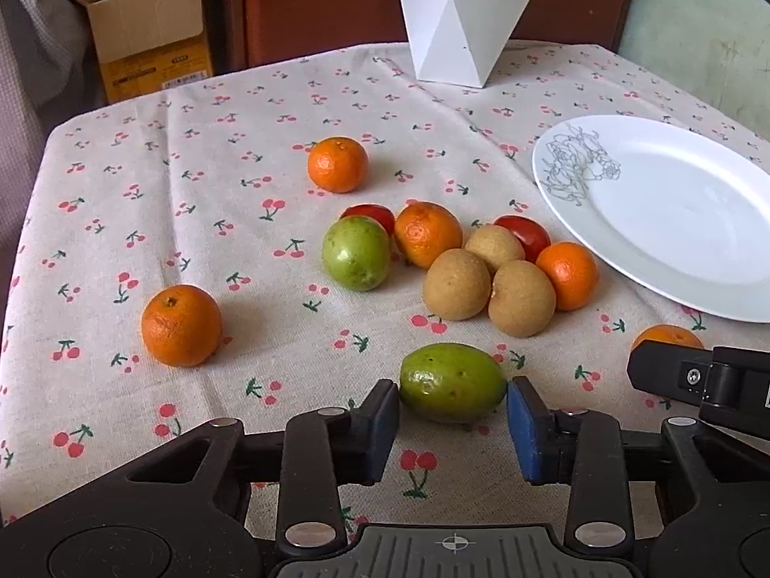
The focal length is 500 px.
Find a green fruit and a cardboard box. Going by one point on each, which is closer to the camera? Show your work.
Green fruit: at (453, 382), depth: about 15.6 cm
Cardboard box: at (151, 19), depth: about 38.6 cm
Comparison: 15.6 < 38.6
Answer: green fruit
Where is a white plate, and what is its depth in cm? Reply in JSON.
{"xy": [688, 218], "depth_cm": 28.1}
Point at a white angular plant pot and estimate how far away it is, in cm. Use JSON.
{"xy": [463, 32], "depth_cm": 35.3}
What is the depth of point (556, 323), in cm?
21.2
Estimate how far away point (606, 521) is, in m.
0.063
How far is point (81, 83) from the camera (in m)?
0.384
